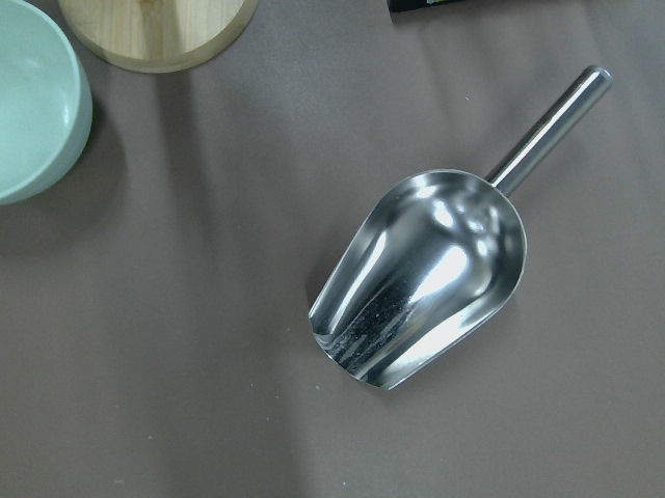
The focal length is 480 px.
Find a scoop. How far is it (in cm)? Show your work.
Pixel: (432, 264)
Opposite edges: (335, 360), (610, 84)
Size in the image = √((610 − 335)² + (360 − 84)²) = 390 px
Physical size ≈ 23.6 cm
Distance from the camera = focal length × physical size ÷ size in the image = 480 × 23.6 ÷ 390 = 29.0 cm
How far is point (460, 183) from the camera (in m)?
0.288
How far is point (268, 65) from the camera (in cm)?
34.3
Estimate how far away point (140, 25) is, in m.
0.338
